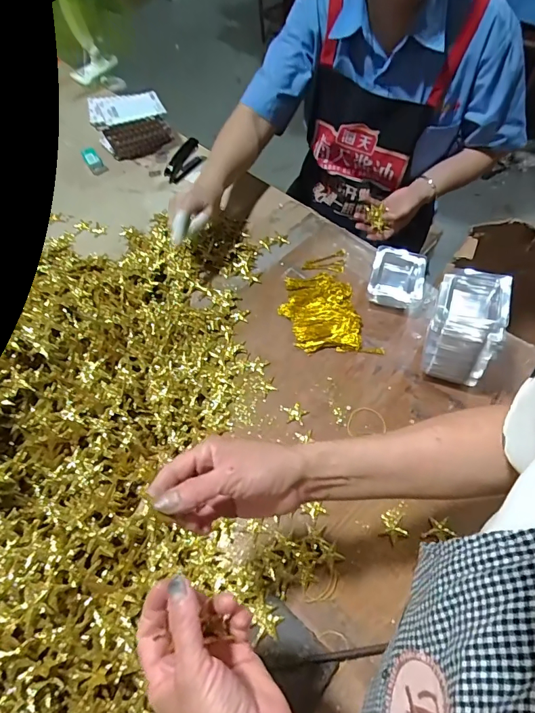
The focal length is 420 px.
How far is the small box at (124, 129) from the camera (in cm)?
92.3
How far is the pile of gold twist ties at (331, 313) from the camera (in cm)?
68.5
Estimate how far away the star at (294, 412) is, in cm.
60.4
